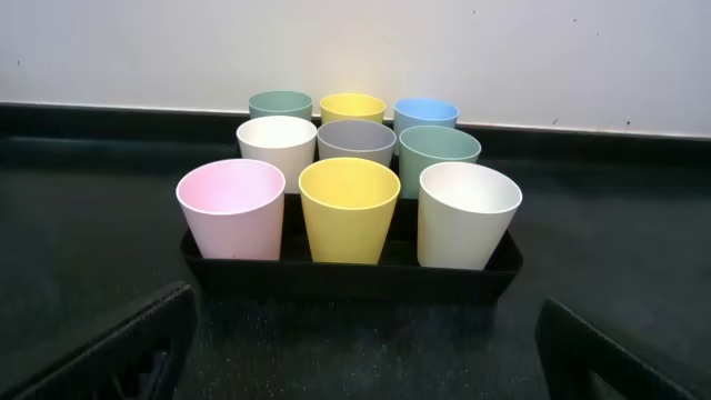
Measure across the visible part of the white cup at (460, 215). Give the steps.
True size ≈ 7.0 cm
Opposite edges: (419, 213), (511, 218)
Apparent size = √((511 - 419)² + (218 - 213)²) = 92 px
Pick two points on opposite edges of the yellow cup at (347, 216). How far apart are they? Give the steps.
True size ≈ 9.0 cm
Opposite edges: (346, 262), (350, 158)
Apparent size = √((350 - 346)² + (262 - 158)²) = 104 px
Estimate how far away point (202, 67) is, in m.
0.480
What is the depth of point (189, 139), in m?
0.521
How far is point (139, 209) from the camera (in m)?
0.393
